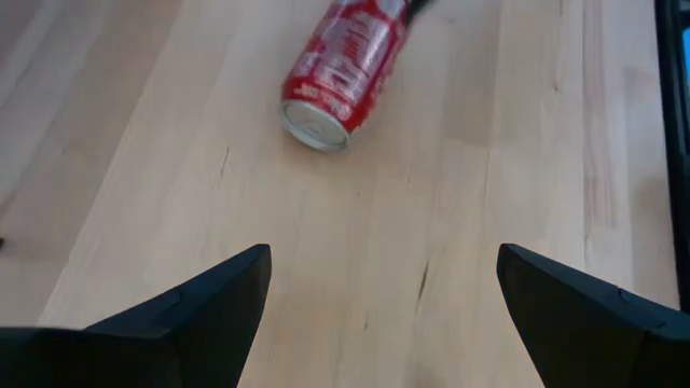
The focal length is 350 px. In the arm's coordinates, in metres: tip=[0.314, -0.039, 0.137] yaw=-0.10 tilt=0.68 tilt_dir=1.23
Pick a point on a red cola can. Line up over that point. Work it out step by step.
Red cola can: pixel (343, 66)
Going straight down, the gripper lands at: (324, 287)
Offset right in the image ≈ 0.002 m
Offset up in the image ≈ 0.134 m
Image right, in the arm's axes = (cos(yaw), sin(yaw)) = (cos(-0.10), sin(-0.10)) = (0.995, -0.100)
Image up, in the arm's axes = (-sin(yaw), cos(yaw)) = (0.100, 0.995)
Move = offset right × image right + offset up × image up = 0.002 × (0.995, -0.100) + 0.134 × (0.100, 0.995) = (0.015, 0.133) m
New position = tip + move = (0.314, -0.039) + (0.015, 0.133) = (0.329, 0.094) m
Distance to move = √(0.015² + 0.133²) = 0.134 m
Lined up before moving (within 0.02 m)? 0.134 ≥ 0.02, so no
